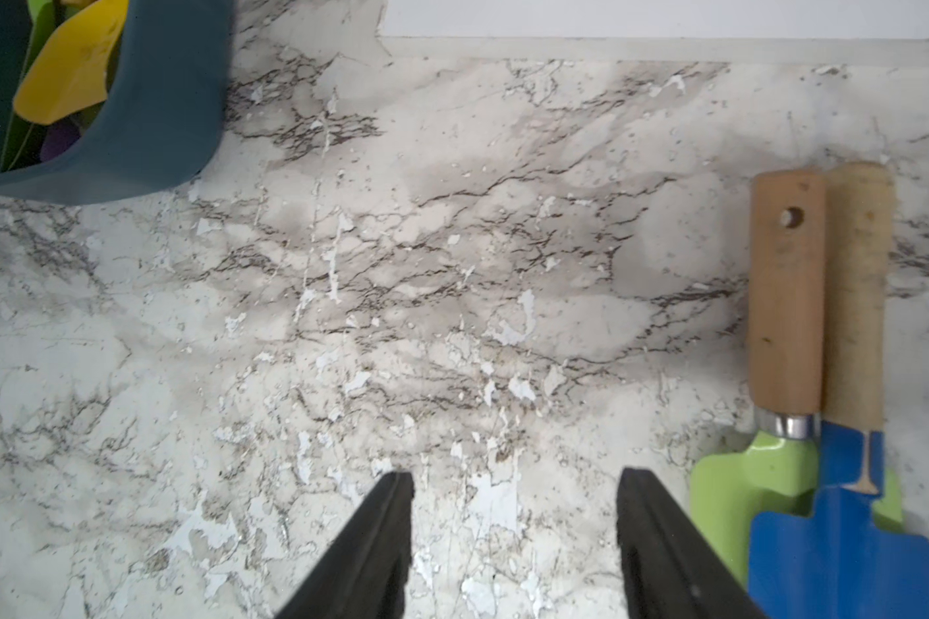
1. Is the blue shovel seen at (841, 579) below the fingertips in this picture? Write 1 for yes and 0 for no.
1
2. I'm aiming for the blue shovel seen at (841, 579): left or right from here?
Right
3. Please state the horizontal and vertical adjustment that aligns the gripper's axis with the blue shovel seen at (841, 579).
Right: 11 centimeters, down: 7 centimeters
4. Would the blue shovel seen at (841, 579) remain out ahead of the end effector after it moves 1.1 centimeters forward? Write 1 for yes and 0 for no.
1
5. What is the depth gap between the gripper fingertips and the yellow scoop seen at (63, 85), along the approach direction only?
~19 centimeters
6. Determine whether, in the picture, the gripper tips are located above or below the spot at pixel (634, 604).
Above
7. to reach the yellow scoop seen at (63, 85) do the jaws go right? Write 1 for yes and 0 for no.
0
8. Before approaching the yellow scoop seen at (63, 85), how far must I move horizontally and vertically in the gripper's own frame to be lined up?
Left: 25 centimeters, up: 5 centimeters
